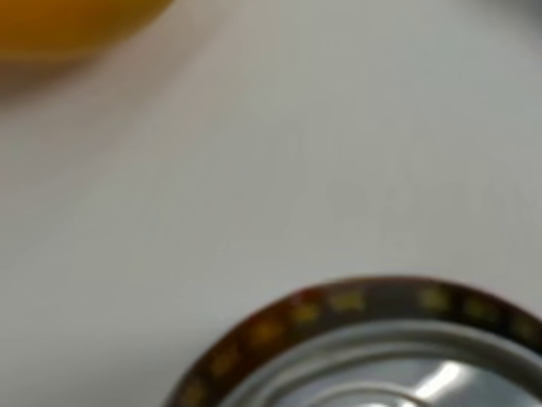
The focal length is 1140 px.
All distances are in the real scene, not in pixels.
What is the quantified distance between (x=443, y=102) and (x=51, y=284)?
8.9 centimetres

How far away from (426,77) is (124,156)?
0.065 meters

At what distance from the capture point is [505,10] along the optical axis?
0.782 feet

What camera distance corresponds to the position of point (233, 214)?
0.774 feet

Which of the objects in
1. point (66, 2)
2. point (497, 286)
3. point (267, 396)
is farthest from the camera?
point (497, 286)

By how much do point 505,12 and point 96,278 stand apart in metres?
0.101

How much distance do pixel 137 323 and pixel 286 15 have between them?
0.071 metres

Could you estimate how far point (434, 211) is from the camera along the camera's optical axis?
9.19 inches

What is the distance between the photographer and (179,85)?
240 mm

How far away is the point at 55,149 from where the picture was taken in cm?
24.0

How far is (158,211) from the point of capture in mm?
237

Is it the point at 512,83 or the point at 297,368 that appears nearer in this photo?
the point at 297,368

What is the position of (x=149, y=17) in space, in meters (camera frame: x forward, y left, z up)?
(0.202, 0.021, 0.032)

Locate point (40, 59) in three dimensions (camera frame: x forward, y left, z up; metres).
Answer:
(0.202, 0.039, 0.025)

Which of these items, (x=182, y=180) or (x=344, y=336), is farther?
(x=182, y=180)

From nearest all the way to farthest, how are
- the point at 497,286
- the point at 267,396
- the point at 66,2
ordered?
1. the point at 267,396
2. the point at 66,2
3. the point at 497,286

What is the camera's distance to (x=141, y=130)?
23.9 cm

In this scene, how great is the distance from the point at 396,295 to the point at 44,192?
0.126 m

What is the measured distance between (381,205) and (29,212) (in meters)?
0.072

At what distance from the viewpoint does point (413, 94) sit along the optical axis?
237 mm

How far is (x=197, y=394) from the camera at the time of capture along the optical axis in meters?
0.125

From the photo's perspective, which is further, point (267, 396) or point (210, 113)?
point (210, 113)

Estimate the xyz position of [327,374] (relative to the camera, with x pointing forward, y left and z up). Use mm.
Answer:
(121, -6, -18)
